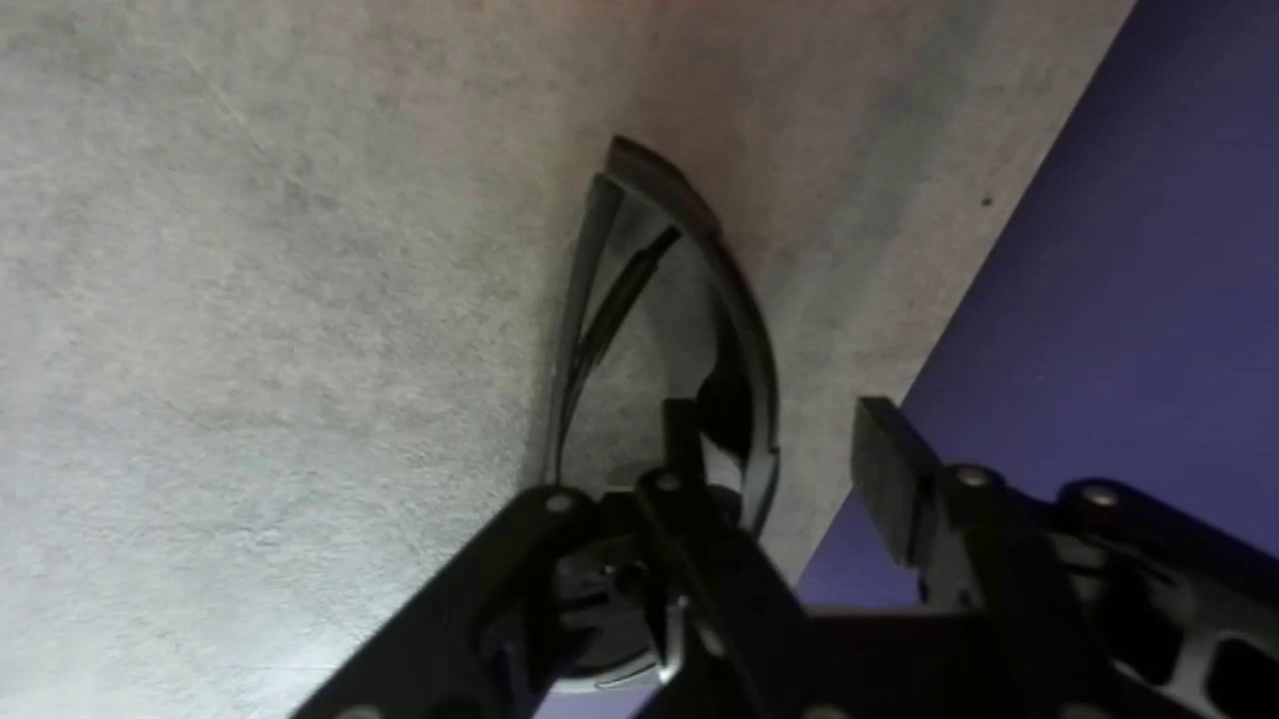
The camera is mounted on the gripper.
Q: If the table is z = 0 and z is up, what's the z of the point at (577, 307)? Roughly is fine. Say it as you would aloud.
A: Zero centimetres.
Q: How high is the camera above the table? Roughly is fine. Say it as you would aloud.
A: Thirteen centimetres.
